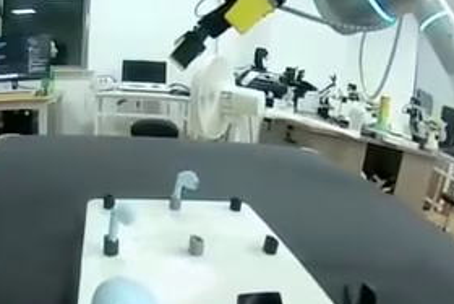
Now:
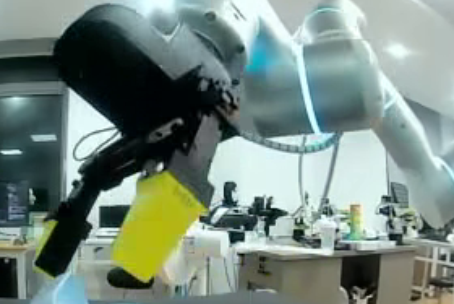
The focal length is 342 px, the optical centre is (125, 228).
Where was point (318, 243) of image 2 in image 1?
[346, 124]
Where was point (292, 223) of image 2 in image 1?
[317, 101]
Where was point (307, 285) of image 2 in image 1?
[334, 157]
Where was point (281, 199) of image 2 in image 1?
[312, 74]
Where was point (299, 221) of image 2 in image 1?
[324, 101]
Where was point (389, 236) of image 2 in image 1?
[413, 137]
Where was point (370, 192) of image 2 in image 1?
[399, 91]
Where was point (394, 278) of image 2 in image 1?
[412, 180]
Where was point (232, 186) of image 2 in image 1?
[264, 53]
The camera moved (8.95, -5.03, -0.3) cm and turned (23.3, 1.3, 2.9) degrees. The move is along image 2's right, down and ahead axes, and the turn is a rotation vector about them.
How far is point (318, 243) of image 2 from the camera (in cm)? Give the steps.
Match in image 1: (346, 124)
Lens distortion: too large to triangulate
Depth ≈ 164.1 cm
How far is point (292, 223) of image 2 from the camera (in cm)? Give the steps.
Match in image 1: (317, 101)
Lens distortion: too large to triangulate
Depth ≈ 248.2 cm
